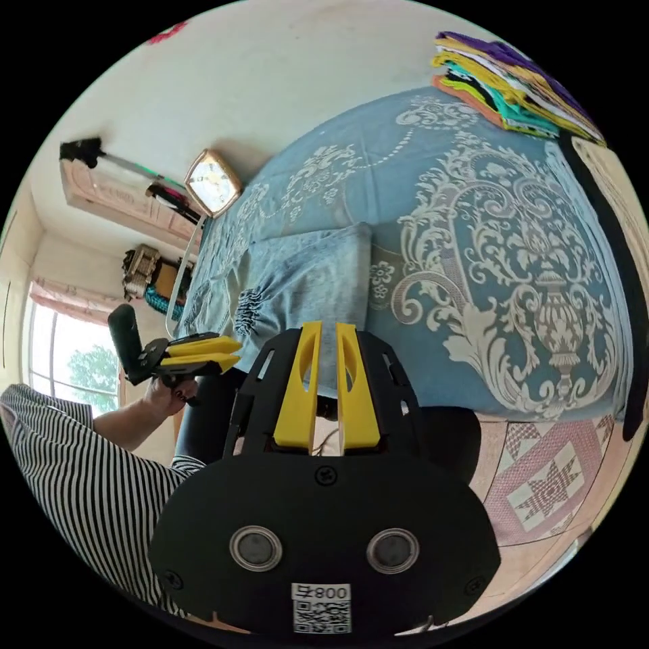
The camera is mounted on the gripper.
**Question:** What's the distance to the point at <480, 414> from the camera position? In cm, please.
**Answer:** 15.8 cm.

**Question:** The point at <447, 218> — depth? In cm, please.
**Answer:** 21.1 cm.

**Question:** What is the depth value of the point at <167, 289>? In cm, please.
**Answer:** 195.1 cm.

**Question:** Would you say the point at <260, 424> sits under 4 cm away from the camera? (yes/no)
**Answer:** No.

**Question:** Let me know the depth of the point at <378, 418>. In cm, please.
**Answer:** 6.7 cm.

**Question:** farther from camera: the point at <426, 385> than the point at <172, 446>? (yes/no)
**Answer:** No.

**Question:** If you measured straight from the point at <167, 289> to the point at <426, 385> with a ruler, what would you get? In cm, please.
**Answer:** 289.7 cm.

